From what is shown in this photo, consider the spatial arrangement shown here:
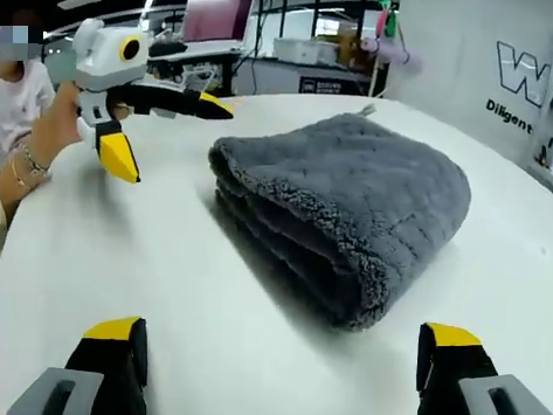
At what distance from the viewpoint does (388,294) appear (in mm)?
102

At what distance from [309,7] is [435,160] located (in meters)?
4.770

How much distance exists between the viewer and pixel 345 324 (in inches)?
5.30

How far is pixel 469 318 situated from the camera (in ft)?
0.440

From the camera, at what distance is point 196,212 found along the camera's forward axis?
8.37 inches

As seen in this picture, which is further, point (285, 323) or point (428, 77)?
point (428, 77)

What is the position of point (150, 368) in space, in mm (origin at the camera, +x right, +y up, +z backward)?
(-69, -88, -101)

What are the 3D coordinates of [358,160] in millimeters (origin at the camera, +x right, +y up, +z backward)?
(58, 34, -168)

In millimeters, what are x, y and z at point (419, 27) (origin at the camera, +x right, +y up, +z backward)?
(1412, 1801, -1658)

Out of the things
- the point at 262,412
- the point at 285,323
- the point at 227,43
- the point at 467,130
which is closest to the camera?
the point at 262,412

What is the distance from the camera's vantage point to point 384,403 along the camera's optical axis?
0.306ft

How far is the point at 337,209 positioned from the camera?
117mm

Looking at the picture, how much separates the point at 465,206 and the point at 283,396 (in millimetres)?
192

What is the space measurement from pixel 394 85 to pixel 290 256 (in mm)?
2668

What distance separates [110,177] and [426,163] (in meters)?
0.330

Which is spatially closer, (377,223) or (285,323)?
(377,223)

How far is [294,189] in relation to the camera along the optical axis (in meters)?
0.136

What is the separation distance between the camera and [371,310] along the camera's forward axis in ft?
0.348

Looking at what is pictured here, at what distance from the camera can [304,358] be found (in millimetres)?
118

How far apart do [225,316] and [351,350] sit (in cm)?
7.8

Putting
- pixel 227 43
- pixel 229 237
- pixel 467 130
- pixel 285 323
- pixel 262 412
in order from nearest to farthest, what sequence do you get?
1. pixel 262 412
2. pixel 285 323
3. pixel 229 237
4. pixel 227 43
5. pixel 467 130

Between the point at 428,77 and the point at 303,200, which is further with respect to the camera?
the point at 428,77

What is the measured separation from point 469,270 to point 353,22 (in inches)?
158.07
